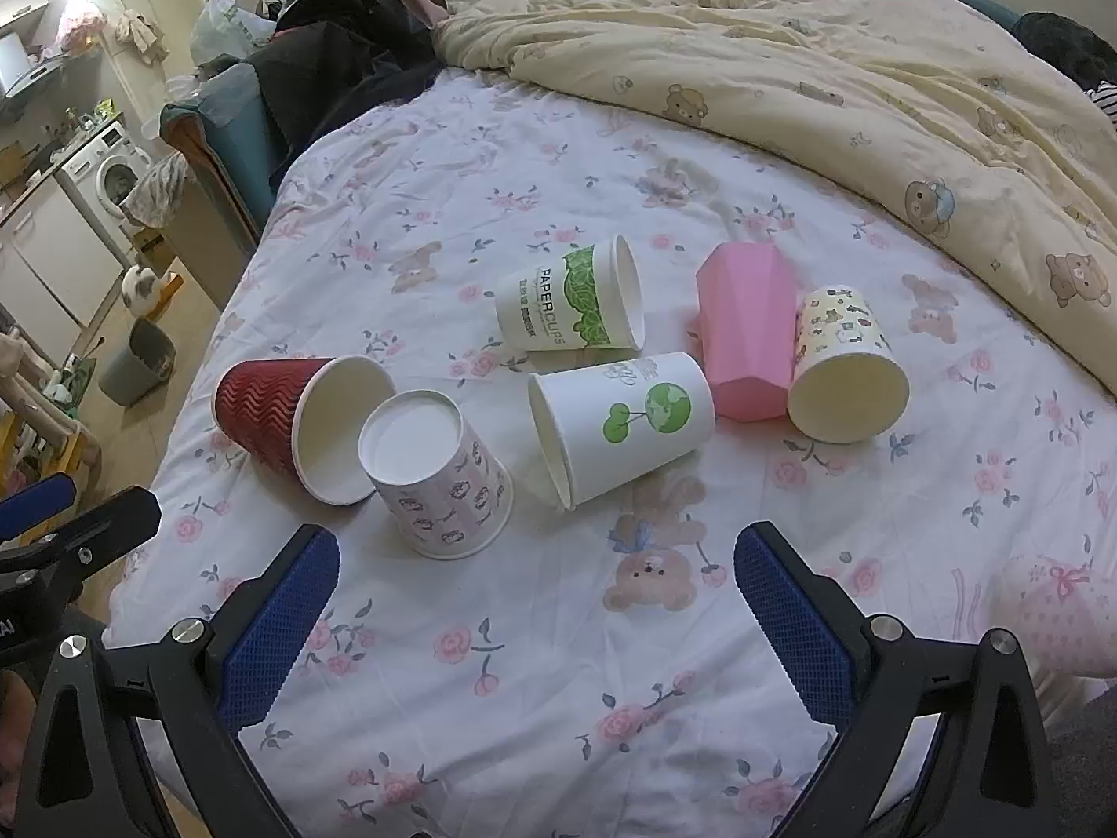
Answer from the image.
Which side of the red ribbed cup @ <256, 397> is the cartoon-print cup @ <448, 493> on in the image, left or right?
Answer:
right
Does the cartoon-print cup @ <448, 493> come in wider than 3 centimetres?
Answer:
yep
